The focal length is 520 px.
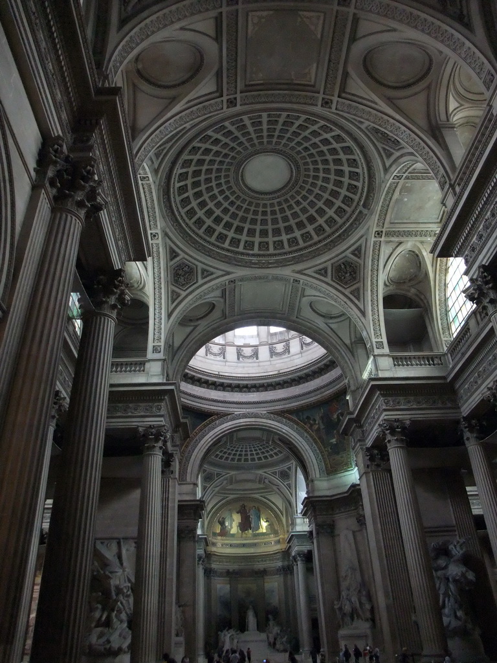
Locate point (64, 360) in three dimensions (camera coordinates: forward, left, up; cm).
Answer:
(1456, 513, -80)

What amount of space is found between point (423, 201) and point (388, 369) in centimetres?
569

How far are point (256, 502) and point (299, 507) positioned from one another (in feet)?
26.5

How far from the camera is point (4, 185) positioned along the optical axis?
5.88 m

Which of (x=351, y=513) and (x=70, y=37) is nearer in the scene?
(x=70, y=37)

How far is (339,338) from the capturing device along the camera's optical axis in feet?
69.4

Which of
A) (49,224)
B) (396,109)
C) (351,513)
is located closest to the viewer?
(49,224)

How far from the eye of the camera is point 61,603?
6812 mm

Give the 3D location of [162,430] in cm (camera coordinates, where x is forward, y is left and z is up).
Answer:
(1592, 263, -302)

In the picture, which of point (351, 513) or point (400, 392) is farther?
point (351, 513)

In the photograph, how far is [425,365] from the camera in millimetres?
17734

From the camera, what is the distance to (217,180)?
1666 centimetres

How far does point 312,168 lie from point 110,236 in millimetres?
9060

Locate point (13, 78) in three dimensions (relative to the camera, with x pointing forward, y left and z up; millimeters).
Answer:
(6070, 2730, 2940)

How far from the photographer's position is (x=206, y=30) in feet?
36.4

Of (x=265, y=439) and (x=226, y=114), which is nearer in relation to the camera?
(x=226, y=114)

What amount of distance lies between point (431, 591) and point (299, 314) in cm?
1094

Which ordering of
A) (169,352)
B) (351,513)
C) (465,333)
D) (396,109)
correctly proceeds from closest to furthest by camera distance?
(396,109), (465,333), (169,352), (351,513)

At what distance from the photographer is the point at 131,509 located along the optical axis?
16.0 meters

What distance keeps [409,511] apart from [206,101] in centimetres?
1209

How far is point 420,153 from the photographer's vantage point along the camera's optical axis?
12.5 meters

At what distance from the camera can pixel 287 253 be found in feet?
61.8

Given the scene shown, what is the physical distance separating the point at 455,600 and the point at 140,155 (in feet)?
47.4
